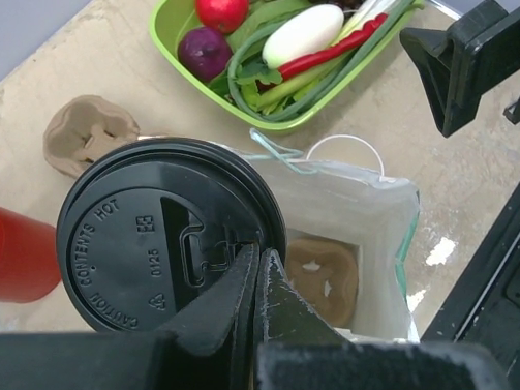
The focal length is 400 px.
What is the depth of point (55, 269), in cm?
50.4
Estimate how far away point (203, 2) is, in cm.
56.6
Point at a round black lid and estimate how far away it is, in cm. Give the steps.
Pixel: (157, 218)
Opposite edges: (63, 279), (255, 171)
Size in pixels = sqrt((255 - 63)^2 + (279 - 171)^2) = 220 px
True size ≈ 8.0 cm
Depth = focal length * true size / size in pixels = 400 * 8.0 / 220 = 14.5 cm
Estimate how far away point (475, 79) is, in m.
0.18
